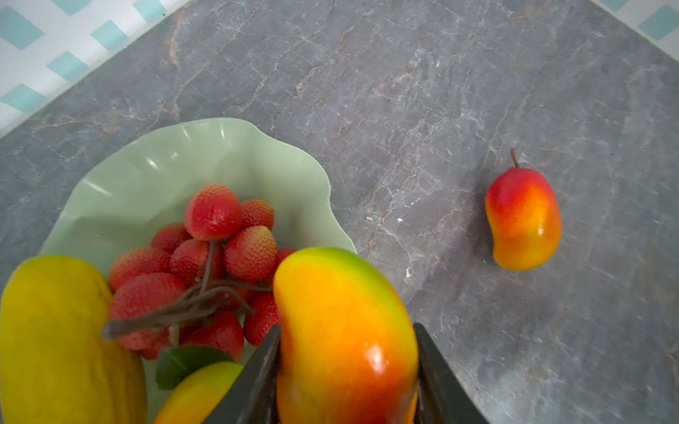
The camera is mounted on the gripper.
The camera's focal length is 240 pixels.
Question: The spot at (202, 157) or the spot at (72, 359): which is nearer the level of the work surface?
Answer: the spot at (202, 157)

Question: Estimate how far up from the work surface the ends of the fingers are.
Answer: approximately 125 millimeters

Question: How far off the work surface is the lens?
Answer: approximately 229 millimeters

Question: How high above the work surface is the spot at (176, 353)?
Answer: approximately 94 millimeters

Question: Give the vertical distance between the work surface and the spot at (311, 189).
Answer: approximately 43 millimeters

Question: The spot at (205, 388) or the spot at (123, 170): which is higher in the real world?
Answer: the spot at (205, 388)

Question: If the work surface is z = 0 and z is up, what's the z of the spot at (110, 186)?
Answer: approximately 55 millimeters

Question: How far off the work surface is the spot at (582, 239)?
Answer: approximately 0 millimeters

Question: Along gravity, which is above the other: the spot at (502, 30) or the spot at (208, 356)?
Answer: the spot at (208, 356)

